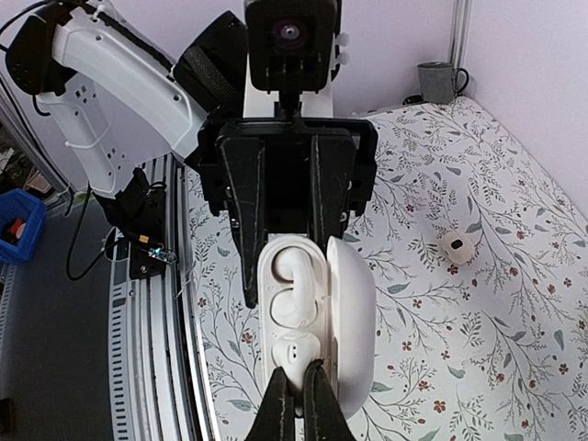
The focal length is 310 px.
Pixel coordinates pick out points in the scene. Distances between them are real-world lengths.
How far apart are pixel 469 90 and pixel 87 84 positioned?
79.9 centimetres

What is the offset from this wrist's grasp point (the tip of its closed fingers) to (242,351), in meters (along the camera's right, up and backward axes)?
(-0.073, -0.128, -0.303)

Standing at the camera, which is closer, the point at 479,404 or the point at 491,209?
the point at 479,404

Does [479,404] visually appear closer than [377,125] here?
Yes

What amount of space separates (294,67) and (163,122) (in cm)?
17.7

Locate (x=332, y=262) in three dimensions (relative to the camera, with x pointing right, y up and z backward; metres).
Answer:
(0.012, -0.014, -0.101)

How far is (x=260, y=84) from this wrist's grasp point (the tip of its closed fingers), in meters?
0.12

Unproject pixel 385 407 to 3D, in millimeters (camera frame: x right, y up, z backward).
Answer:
(110, -231, -325)

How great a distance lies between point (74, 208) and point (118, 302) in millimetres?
330

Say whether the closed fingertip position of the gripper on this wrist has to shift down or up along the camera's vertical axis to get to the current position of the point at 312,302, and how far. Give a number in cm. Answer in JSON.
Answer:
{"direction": "up", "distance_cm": 2.5}

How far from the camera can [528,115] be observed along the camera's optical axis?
50.1 centimetres

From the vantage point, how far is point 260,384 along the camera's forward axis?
36.5 centimetres

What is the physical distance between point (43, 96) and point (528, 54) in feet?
2.55

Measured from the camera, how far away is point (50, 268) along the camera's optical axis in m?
0.53

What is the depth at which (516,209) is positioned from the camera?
46.0 cm

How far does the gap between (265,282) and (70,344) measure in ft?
1.76

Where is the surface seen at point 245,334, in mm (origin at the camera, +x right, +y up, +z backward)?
(-68, -160, -409)

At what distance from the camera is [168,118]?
252mm

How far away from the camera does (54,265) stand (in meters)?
0.53

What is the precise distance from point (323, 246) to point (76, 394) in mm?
518

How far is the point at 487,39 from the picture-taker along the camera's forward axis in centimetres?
52.7

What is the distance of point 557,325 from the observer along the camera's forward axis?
0.33 m

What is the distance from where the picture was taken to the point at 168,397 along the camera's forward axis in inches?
14.26

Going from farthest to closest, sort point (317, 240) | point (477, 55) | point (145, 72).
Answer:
1. point (477, 55)
2. point (145, 72)
3. point (317, 240)

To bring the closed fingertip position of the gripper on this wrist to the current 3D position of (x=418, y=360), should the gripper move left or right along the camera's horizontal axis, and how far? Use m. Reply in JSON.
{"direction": "right", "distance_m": 0.157}

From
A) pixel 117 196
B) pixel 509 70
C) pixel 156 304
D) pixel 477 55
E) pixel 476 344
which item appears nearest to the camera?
pixel 476 344

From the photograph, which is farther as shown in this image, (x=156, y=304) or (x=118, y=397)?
(x=156, y=304)
